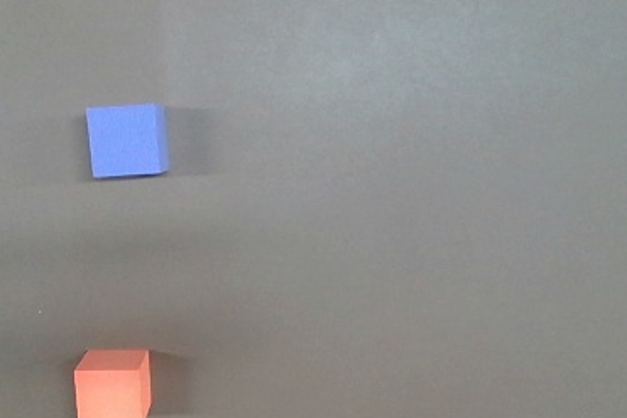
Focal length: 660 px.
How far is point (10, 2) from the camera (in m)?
0.60
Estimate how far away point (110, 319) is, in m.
0.66
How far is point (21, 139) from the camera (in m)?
0.63
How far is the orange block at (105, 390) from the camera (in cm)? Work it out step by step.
Real span ≈ 6.9 cm
Edge pixels: (76, 390), (149, 390)
Span in the image = 149 - 76 = 73 px
Distance from the camera = focal length * real span / span in the image = 660 * 6.9 / 73 = 62.4 cm
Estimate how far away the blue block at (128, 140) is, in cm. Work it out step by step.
Real span ≈ 6.7 cm
Edge pixels: (90, 143), (165, 138)
Span in the image = sqrt((165 - 90)^2 + (143 - 138)^2) = 75 px
Distance from the camera = focal length * real span / span in the image = 660 * 6.7 / 75 = 59.0 cm
